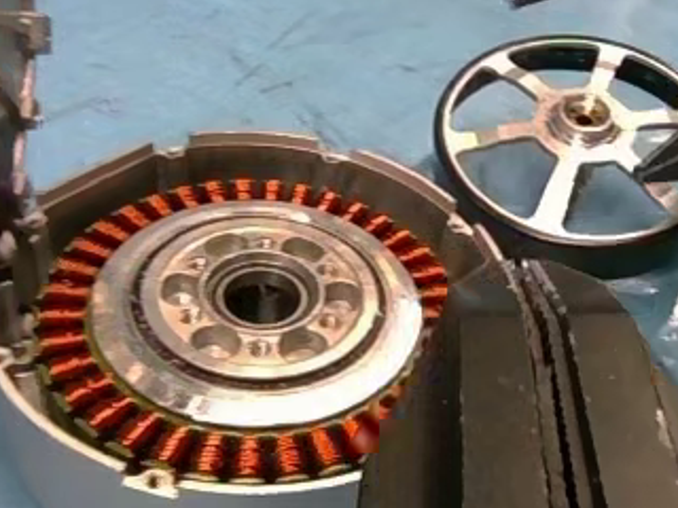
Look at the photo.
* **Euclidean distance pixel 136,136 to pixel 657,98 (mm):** 167
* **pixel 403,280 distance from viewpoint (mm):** 172
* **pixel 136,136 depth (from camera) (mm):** 258
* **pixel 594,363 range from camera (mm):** 74
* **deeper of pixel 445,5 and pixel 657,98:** pixel 445,5
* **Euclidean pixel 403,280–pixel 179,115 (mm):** 125
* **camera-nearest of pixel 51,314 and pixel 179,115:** pixel 51,314
